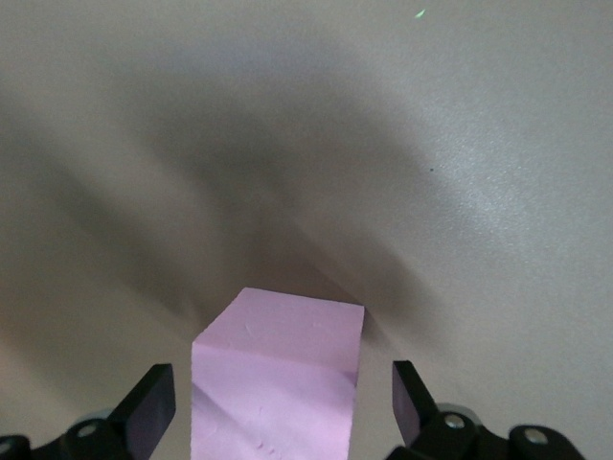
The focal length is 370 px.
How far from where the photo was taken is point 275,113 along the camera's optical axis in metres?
0.168

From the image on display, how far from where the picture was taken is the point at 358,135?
163mm

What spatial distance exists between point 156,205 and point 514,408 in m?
0.203

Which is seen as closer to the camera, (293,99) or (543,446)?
(543,446)

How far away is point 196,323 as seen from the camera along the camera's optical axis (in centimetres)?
19.9

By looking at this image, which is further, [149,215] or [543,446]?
[149,215]

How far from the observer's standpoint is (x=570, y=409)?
0.566 ft

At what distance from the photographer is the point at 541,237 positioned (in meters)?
0.159

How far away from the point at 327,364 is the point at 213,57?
5.51 inches

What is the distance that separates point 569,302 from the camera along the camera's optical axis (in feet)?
0.533

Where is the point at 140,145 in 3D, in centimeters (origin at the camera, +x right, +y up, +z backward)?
(-8.3, 4.3, -18.3)

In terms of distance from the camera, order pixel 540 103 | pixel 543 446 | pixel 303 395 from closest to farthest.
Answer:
pixel 543 446 → pixel 303 395 → pixel 540 103

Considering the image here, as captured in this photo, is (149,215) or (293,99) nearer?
(293,99)

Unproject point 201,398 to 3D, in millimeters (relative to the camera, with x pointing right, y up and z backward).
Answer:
(-39, -61, -135)

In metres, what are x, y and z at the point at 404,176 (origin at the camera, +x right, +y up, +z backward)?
(0.042, 0.024, -0.164)

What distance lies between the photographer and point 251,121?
6.70 inches

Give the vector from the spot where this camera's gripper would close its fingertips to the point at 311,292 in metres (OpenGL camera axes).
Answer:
(0.012, 0.030, -0.019)

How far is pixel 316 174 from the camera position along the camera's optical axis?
6.71 inches

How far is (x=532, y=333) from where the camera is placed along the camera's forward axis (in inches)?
6.62

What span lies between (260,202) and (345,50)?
77 millimetres

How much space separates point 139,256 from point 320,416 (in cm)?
12.7

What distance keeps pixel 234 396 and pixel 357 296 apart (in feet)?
0.244

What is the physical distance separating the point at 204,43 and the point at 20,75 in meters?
0.100

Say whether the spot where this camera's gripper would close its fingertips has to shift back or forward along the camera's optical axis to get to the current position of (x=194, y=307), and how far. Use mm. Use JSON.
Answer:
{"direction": "forward", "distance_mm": 33}

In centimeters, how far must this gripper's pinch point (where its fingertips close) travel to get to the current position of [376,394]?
5.7

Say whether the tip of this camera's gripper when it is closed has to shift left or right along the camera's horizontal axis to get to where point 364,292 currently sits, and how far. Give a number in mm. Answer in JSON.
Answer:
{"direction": "right", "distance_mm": 38}

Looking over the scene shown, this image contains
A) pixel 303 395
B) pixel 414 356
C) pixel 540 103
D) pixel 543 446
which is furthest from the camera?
pixel 414 356
